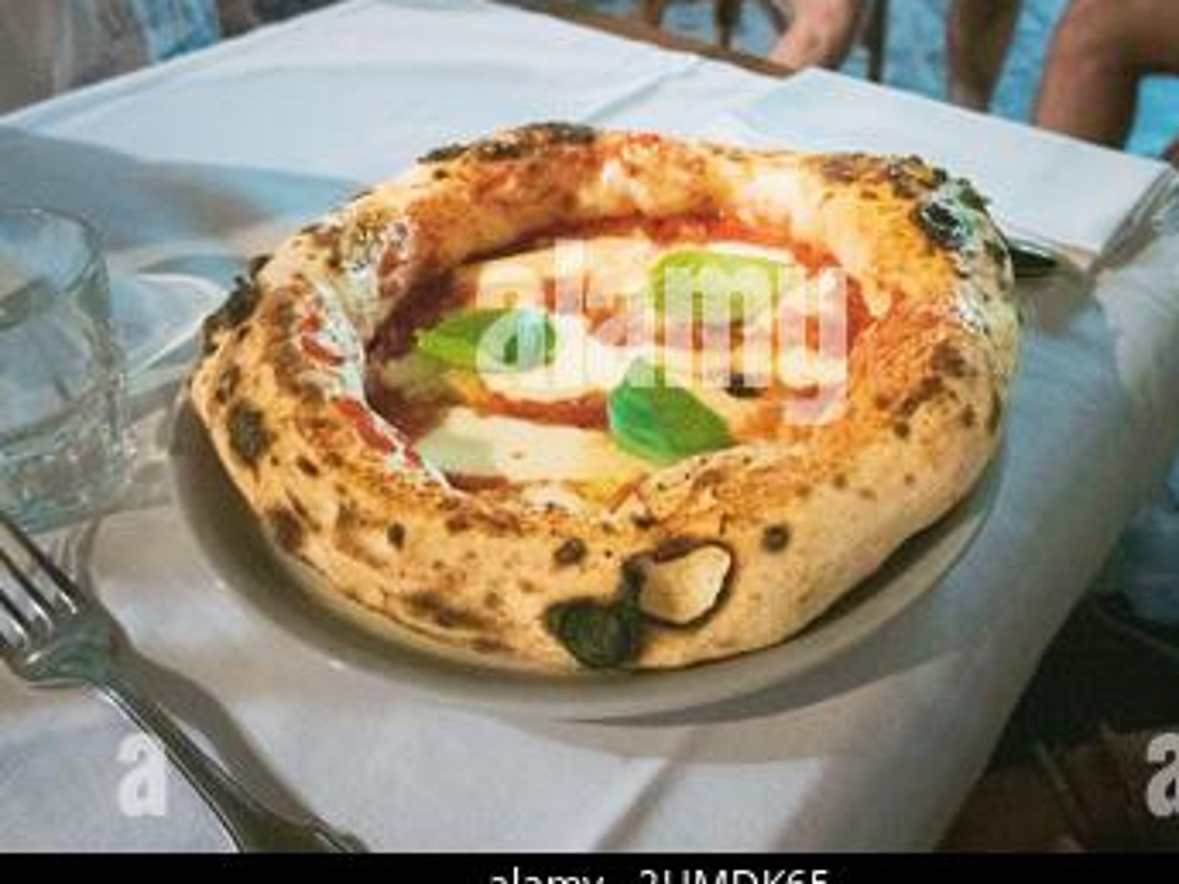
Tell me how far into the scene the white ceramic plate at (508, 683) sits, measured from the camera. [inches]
Approximately 22 inches
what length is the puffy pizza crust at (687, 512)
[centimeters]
Approximately 28 centimeters
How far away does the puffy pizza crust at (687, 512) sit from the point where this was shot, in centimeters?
Approximately 56 centimeters
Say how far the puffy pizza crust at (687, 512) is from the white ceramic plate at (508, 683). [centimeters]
Approximately 8 centimeters
